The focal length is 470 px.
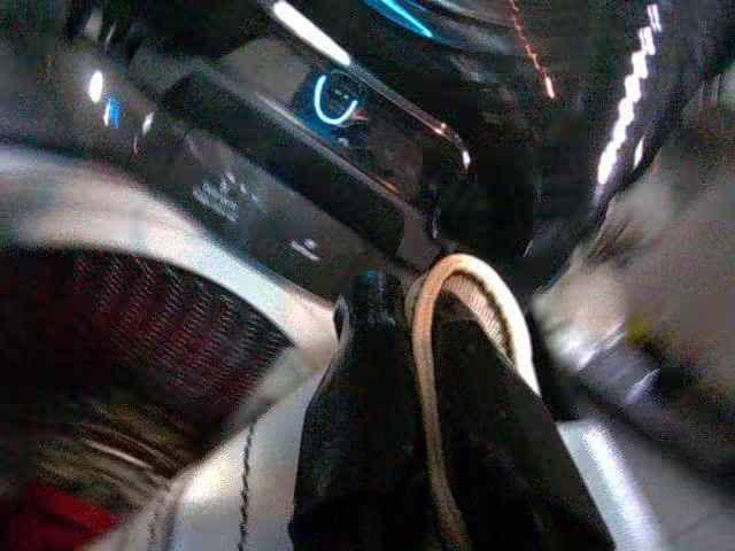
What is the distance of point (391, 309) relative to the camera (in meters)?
0.078

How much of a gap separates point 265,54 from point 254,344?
0.300 metres

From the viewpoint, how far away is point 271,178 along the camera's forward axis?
382 millimetres

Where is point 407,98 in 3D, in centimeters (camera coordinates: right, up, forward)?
(3.0, 13.2, 35.5)

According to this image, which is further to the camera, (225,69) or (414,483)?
(225,69)

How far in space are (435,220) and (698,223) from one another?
29.16 inches

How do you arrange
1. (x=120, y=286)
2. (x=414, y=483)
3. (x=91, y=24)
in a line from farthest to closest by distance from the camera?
(x=120, y=286), (x=91, y=24), (x=414, y=483)

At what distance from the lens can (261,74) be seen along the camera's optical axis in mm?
349

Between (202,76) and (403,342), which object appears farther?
(202,76)

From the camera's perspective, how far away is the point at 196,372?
567 mm

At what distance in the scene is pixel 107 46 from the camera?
0.334 m

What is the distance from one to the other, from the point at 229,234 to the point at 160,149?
88mm

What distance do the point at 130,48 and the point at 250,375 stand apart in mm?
362

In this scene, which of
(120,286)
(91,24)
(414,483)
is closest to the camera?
(414,483)

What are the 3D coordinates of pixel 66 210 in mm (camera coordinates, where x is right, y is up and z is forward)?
(-241, 48, 367)

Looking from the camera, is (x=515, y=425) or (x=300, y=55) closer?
(x=515, y=425)

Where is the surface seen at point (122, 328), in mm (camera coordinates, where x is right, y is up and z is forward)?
(-280, -67, 525)

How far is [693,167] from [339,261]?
741mm

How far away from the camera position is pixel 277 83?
0.352 m

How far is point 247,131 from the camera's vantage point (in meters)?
0.365

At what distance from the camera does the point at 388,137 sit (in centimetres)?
36.7

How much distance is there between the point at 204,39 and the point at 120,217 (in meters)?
0.167

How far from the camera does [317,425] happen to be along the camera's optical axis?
6.3cm
